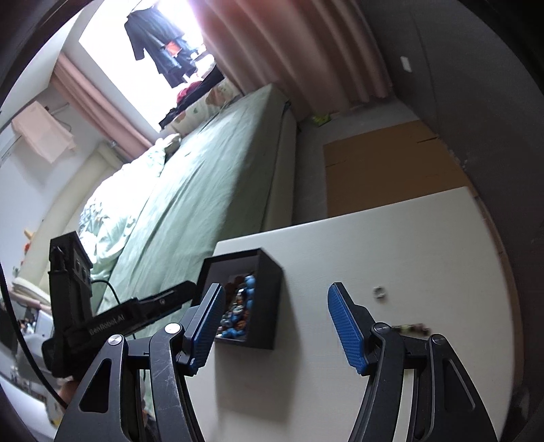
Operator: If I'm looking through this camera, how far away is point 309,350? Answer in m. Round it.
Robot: 0.20 m
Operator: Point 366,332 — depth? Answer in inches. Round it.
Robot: 3 in
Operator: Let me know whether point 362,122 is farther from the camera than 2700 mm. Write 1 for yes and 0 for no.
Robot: 0
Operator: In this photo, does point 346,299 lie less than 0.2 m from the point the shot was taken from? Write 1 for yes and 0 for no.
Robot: 1
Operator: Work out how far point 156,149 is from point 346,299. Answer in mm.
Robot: 1750 mm
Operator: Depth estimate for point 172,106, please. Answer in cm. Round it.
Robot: 171 cm
